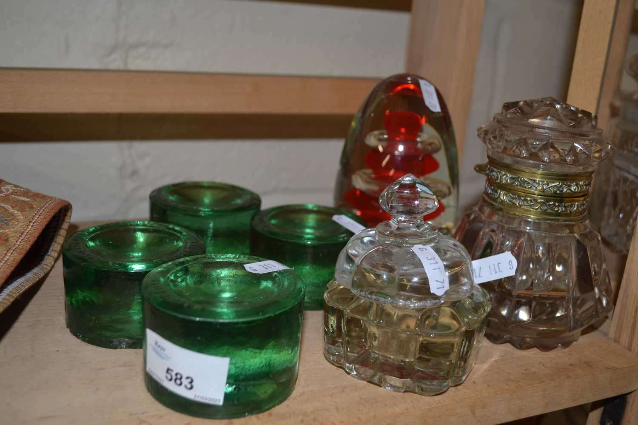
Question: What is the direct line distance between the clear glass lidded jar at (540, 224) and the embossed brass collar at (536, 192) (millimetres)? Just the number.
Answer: 21

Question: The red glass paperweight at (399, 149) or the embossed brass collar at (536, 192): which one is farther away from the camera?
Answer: red glass paperweight

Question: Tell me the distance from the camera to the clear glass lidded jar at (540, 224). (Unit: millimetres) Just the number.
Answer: 537

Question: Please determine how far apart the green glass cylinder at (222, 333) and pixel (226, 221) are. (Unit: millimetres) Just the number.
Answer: 154

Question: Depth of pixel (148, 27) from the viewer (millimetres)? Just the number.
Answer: 717

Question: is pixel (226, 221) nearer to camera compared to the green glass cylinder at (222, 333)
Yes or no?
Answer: no

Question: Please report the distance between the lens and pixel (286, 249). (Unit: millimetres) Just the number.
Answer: 561

